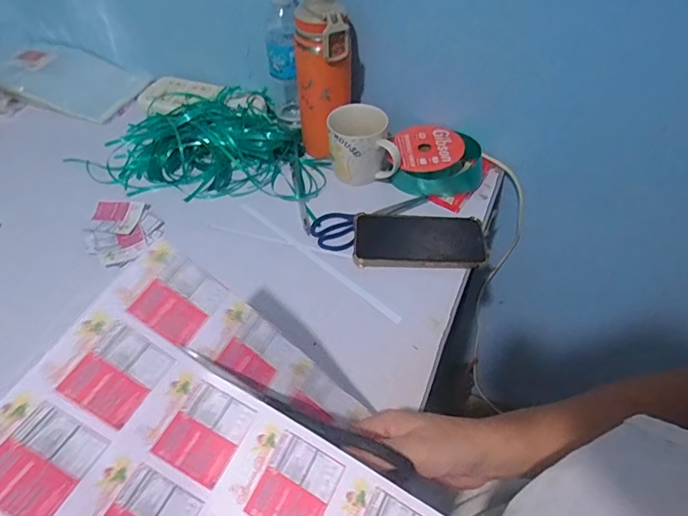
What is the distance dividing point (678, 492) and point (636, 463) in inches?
1.33

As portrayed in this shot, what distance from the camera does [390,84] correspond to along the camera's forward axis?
2.246 feet

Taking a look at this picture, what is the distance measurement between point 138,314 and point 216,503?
0.463 ft

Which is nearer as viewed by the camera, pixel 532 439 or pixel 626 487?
pixel 626 487

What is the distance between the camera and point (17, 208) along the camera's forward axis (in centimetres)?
67.3

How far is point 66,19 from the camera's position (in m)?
0.895

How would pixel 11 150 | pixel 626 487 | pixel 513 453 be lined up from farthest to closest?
pixel 11 150 > pixel 513 453 > pixel 626 487

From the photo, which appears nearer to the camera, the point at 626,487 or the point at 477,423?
the point at 626,487

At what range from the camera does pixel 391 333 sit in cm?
52.6

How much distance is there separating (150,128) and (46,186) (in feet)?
0.590

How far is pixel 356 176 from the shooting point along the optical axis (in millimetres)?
673

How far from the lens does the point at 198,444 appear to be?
0.323 metres

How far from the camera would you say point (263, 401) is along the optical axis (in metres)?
0.336

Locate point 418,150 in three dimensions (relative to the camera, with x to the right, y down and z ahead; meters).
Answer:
(0.108, -0.155, 0.669)

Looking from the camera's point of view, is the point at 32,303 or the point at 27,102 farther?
the point at 27,102

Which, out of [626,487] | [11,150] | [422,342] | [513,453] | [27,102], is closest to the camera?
[626,487]

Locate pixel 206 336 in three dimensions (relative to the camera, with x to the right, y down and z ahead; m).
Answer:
(-0.105, 0.060, 0.353)

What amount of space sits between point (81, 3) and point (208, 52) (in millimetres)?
262

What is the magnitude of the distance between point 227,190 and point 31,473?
47.7 cm

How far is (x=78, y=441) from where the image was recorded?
29.3cm

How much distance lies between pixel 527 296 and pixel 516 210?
0.212 meters

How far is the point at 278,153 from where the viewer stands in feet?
2.355

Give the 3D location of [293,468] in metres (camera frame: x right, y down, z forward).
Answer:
(-0.034, 0.142, 0.312)
